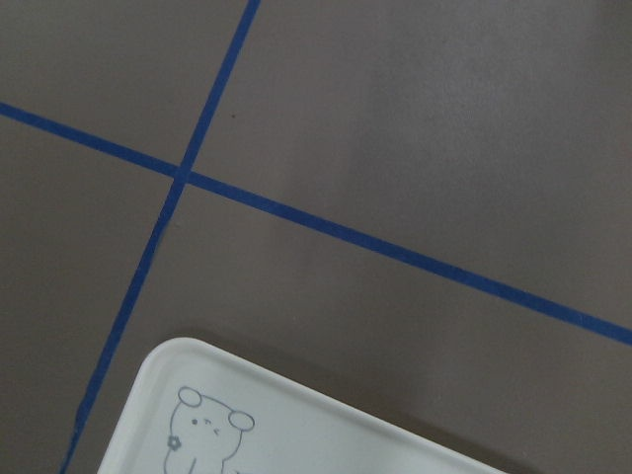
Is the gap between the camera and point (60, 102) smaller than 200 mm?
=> no
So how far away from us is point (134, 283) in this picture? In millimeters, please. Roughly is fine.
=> about 351 mm
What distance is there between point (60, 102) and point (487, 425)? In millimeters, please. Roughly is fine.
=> about 414 mm
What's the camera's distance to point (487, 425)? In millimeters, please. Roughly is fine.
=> about 313 mm
